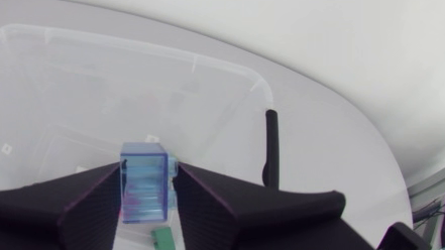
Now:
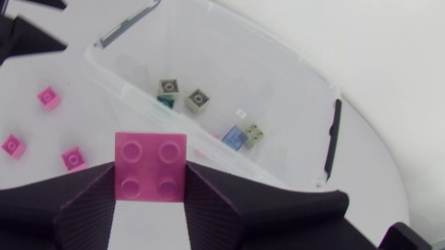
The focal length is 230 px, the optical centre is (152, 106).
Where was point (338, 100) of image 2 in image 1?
[270, 109]
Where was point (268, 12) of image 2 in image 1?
out of view
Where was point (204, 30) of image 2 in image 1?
[57, 66]
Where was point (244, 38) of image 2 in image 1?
[107, 60]
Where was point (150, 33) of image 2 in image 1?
[0, 94]
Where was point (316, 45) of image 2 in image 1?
[229, 17]
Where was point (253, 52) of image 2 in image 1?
[127, 74]
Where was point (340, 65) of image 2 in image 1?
[266, 29]
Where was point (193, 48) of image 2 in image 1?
[58, 90]
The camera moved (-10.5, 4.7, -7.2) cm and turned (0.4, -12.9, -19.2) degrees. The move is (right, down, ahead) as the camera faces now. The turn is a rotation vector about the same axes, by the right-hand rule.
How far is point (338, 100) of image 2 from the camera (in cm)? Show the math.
In image 1: (270, 109)
Lens distortion: too large to triangulate
Estimated depth ≈ 21.0 cm
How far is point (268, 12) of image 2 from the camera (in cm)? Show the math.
In image 1: out of view, so can't triangulate
Estimated depth ≈ 49.3 cm
